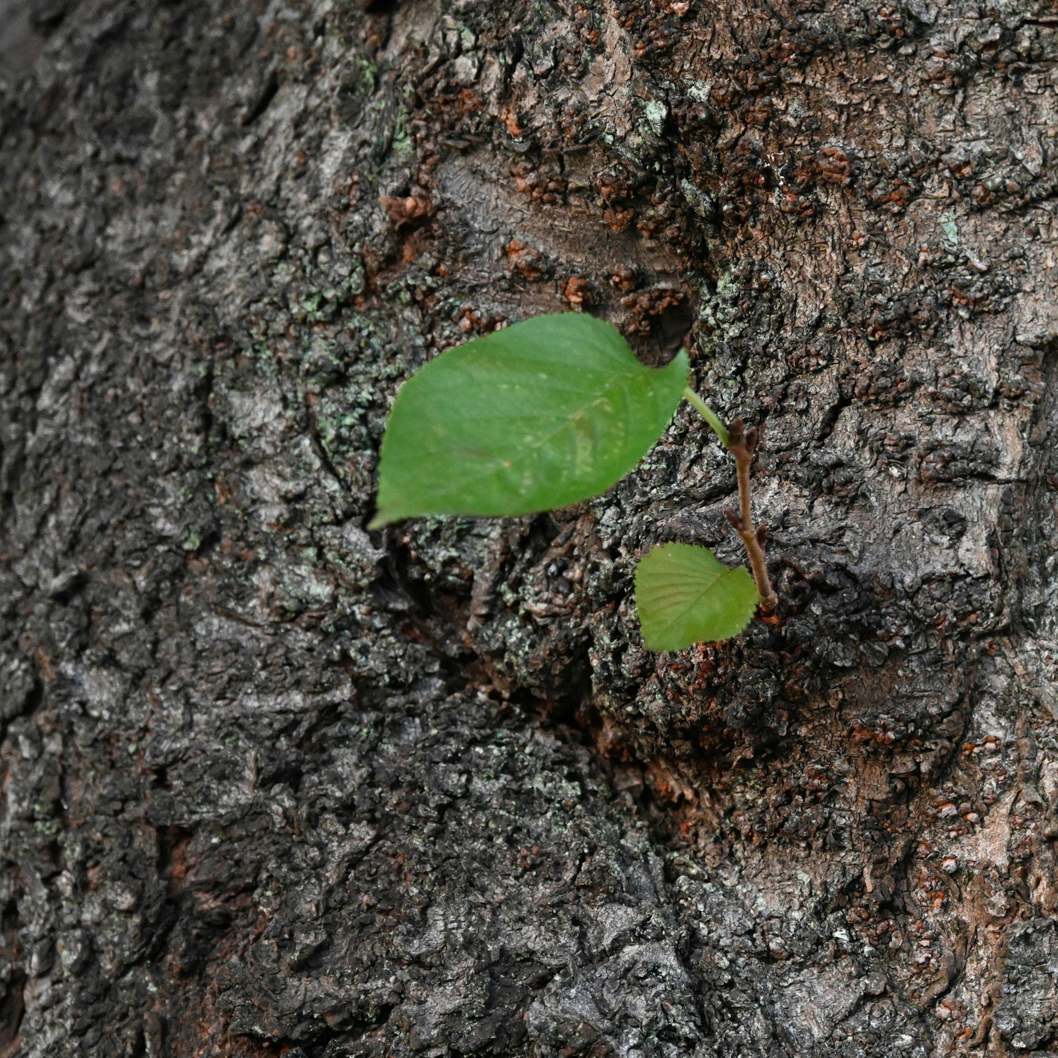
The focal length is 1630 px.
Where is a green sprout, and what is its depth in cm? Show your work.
Location: (568, 453)
Endpoints: (420, 370), (771, 585)
Span in the image = √((771 − 420)² + (585 − 370)²) = 412 px
Physical span ≈ 7.0 cm
Distance = focal length × physical span ÷ span in the image = 1630 × 7.0 ÷ 412 = 27.7 cm
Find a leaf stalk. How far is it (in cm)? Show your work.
Location: (745, 517)
Endpoints: (687, 389), (767, 609)
Span in the image = √((767 − 687)² + (609 − 389)²) = 234 px
Physical span ≈ 4.5 cm
Distance = focal length × physical span ÷ span in the image = 1630 × 4.5 ÷ 234 = 31.3 cm
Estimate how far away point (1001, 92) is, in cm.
33.3
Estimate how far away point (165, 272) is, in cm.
40.8
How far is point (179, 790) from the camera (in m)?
0.368
